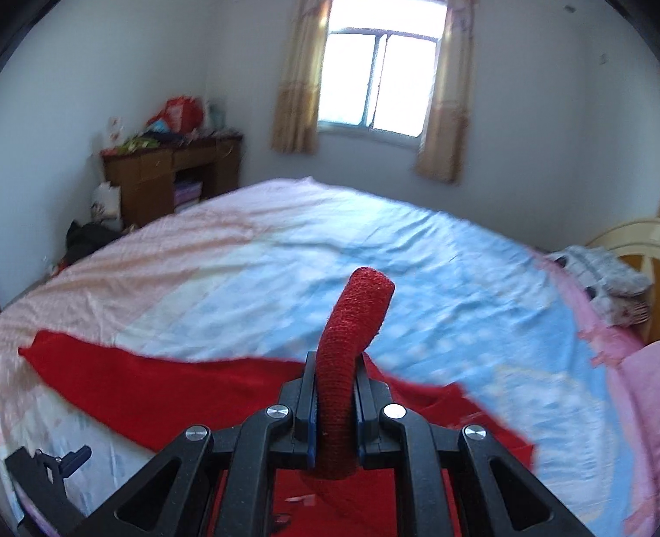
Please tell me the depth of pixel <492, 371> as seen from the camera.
0.349 m
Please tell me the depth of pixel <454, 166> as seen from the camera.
1.614 m
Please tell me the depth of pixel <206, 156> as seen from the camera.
1.793 m
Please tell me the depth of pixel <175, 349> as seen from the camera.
0.317 m
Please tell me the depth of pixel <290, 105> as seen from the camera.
1.801 m
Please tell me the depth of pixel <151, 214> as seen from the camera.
1.470 m
